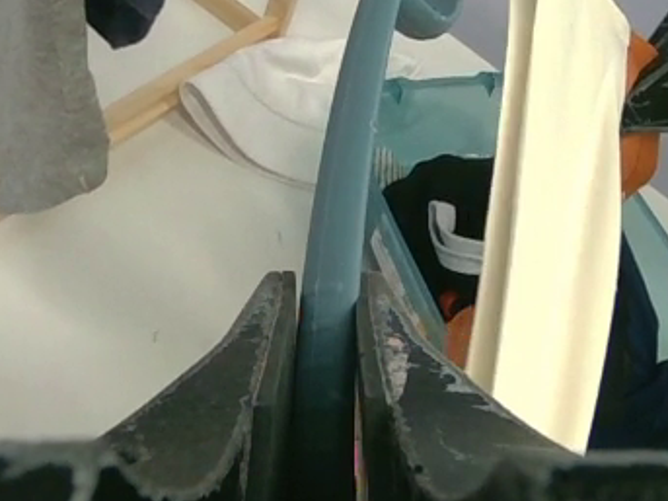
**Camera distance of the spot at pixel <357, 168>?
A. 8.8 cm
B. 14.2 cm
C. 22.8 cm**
B

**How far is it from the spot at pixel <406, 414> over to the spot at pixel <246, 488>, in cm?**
2.1 cm

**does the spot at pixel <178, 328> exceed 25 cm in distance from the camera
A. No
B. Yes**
B

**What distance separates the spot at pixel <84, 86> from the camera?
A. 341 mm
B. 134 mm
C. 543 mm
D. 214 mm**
A

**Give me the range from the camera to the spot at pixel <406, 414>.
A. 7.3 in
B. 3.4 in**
B

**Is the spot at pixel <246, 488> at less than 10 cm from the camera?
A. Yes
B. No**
A

